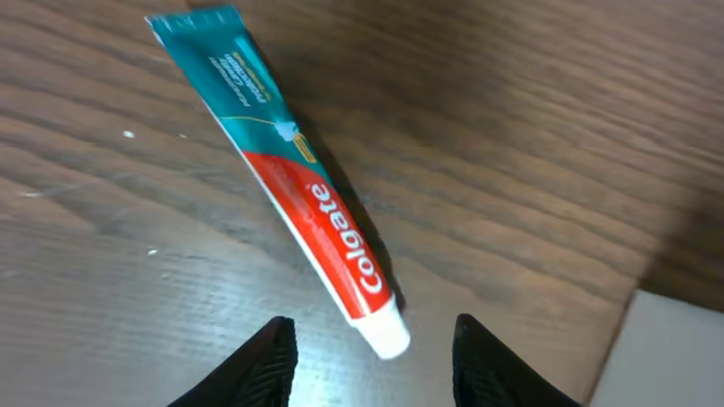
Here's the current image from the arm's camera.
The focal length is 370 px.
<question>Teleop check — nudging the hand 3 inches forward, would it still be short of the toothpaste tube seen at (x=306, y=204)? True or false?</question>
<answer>false</answer>
